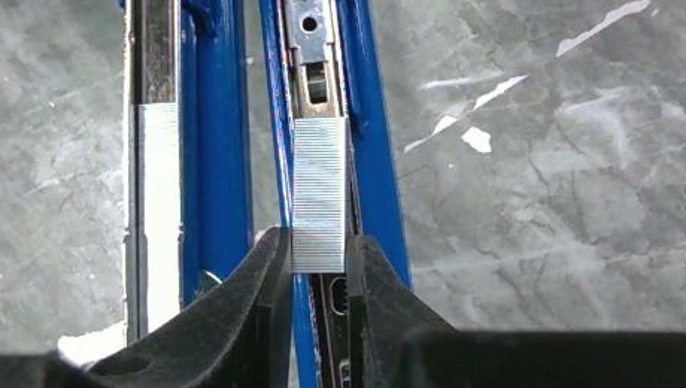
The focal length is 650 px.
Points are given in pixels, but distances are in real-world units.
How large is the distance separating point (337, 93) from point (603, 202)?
0.277ft

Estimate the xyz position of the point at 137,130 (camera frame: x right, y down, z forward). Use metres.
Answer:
(-0.054, -0.017, 0.171)

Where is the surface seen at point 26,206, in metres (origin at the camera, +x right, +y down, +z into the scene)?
(-0.100, 0.004, 0.205)

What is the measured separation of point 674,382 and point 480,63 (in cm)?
16.6

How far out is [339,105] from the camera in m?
0.166

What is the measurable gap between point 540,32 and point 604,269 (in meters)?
0.072

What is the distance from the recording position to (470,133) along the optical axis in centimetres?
19.0

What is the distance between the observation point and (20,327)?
205mm

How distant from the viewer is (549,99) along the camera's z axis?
188 mm

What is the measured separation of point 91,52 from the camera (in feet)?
0.663

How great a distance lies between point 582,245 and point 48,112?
16.8 cm

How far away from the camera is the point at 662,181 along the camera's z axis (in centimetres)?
18.5

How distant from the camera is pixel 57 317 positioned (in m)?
0.204

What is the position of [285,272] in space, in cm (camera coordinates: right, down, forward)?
(-1.1, 1.5, 12.5)

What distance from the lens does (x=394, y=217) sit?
7.27 inches

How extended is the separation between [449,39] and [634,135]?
60 mm

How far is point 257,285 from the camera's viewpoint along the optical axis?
4.28 inches

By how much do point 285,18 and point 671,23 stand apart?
11.2cm
